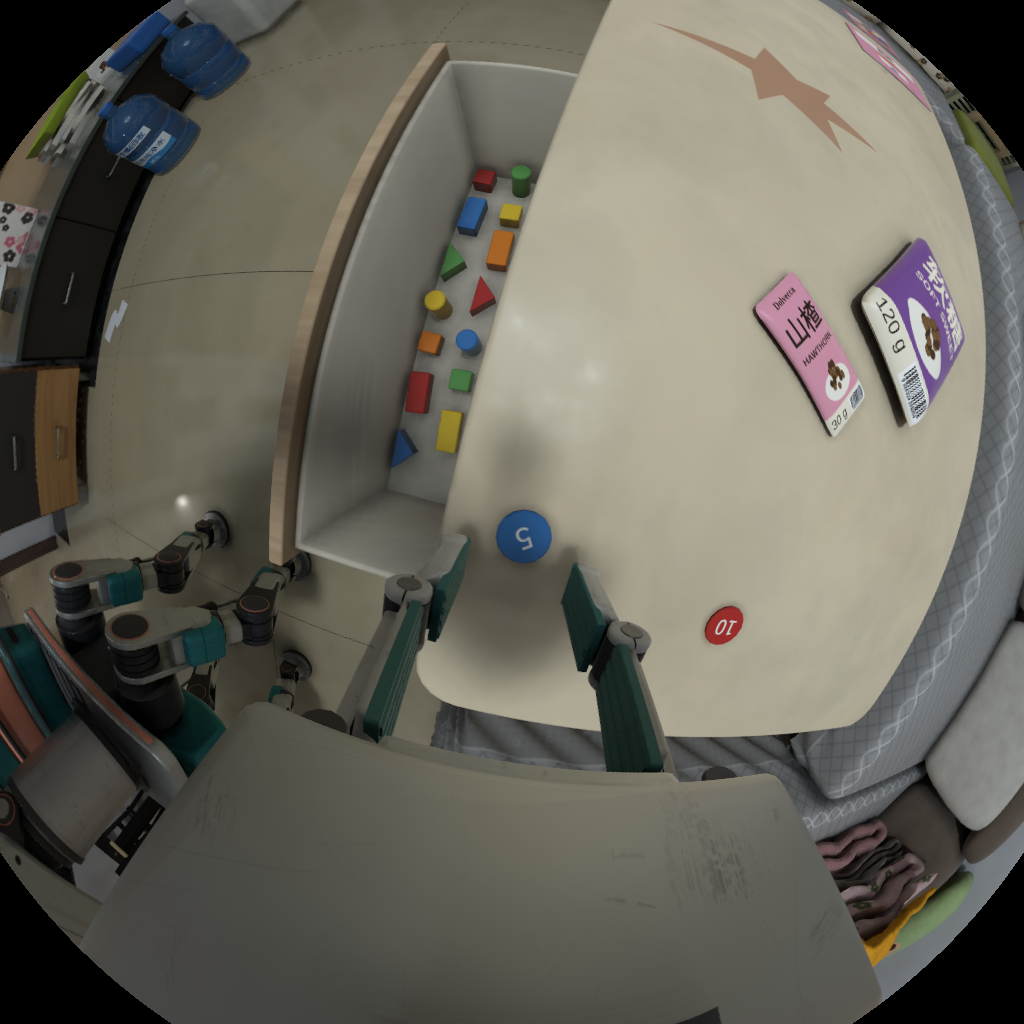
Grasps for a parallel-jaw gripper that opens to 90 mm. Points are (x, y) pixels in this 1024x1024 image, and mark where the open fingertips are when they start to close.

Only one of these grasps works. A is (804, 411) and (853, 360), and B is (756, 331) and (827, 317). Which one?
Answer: A

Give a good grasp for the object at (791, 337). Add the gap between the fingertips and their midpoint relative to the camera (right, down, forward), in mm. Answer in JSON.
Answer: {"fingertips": [[790, 384], [835, 328]], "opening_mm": 77, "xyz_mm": [225, -116, 192]}

